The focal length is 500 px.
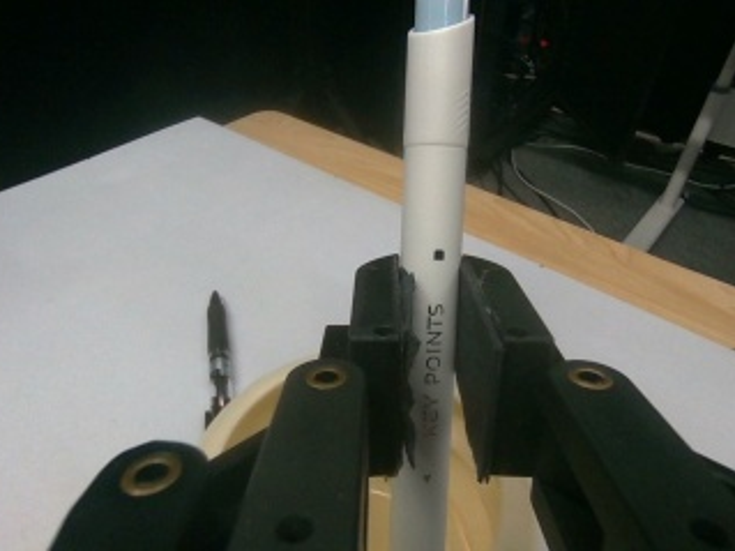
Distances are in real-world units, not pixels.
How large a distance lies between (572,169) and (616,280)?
60.97 inches

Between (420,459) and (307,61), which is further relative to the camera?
(307,61)

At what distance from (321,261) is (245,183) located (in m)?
0.13

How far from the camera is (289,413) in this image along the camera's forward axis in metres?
0.06

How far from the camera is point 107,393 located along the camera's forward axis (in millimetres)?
273

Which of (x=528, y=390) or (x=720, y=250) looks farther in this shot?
(x=720, y=250)

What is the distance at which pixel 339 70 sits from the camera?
150.0 centimetres

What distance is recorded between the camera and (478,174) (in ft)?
5.58

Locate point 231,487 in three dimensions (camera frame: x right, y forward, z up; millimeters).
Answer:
(-17, 64, -27)

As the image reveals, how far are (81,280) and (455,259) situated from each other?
32.4 cm

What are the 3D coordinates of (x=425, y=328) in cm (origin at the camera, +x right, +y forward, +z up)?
(1.1, 9.5, -1.0)

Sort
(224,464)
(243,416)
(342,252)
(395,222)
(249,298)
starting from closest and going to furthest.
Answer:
1. (224,464)
2. (243,416)
3. (249,298)
4. (342,252)
5. (395,222)

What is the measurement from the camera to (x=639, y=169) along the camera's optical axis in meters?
1.77

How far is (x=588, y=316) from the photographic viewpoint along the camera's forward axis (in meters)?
0.32

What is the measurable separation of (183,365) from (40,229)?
0.20 m

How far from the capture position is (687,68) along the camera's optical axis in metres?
1.39

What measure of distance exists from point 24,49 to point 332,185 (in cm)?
40.1

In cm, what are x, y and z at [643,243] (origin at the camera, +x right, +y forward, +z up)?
(78.4, 139.4, 9.1)

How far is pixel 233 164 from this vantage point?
0.47 m

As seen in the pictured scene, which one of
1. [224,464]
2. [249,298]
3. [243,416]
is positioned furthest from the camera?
[249,298]

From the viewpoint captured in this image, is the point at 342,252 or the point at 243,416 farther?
the point at 342,252

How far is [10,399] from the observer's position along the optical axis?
0.27 m

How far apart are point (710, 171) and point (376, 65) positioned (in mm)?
1207
